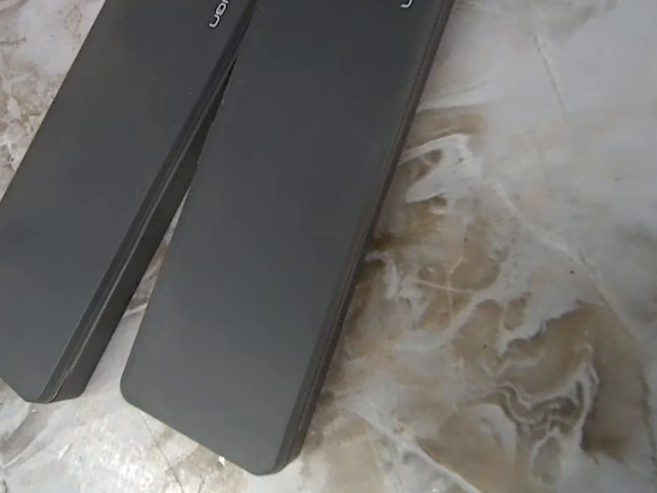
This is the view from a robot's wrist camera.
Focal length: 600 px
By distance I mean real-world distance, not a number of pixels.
The segment joining the spot at pixel (6, 442) and the spot at pixel (601, 226) has a length of 25.4cm.
From the spot at pixel (346, 360) to the spot at pixel (615, 300) it is 9.0cm.
The spot at pixel (615, 300) lies at roughly 21.1cm from the camera.
Looking through the camera, the spot at pixel (533, 157) is about 22.5cm away.
Judging by eye, the spot at pixel (346, 360) is 22.8cm from the camera.
Relative to the camera, the spot at pixel (601, 226) sits at a depth of 21.6cm.
The camera sees the spot at pixel (428, 142) at a depth of 23.4cm.
From the viewpoint of this photo, the spot at pixel (6, 442) is 25.7cm away.
